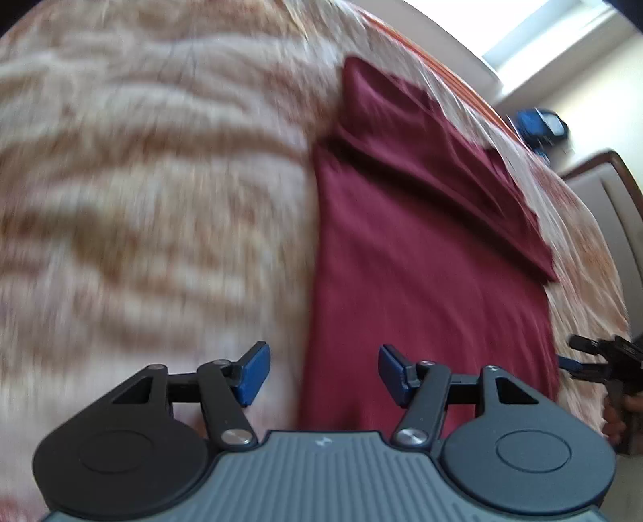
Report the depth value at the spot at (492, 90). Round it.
about 203 centimetres

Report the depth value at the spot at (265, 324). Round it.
about 16 centimetres

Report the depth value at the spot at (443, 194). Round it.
about 27 centimetres

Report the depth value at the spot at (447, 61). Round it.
about 188 centimetres

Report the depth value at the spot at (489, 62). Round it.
about 207 centimetres

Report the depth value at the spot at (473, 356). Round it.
about 24 centimetres

